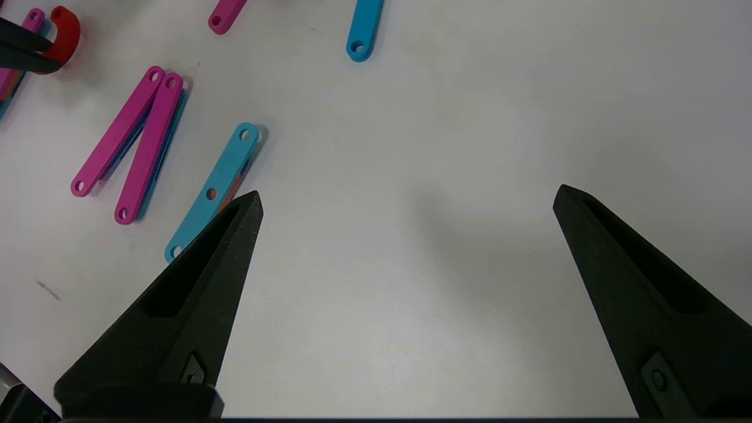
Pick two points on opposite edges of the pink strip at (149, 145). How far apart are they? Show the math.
Actual size ≈ 12.8 cm
Edge pixels: (122, 224), (175, 73)
Apparent size = sqrt((175 - 122)^2 + (224 - 73)^2) = 160 px
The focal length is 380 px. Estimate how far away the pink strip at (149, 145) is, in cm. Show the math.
Depth = focal length * actual size / apparent size = 380 * 12.8 / 160 = 30.4 cm
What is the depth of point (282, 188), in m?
0.277
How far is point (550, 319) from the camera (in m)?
0.216
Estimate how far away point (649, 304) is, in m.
0.078
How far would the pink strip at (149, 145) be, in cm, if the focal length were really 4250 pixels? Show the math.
Depth = focal length * actual size / apparent size = 4250 * 12.8 / 160 = 340.0 cm
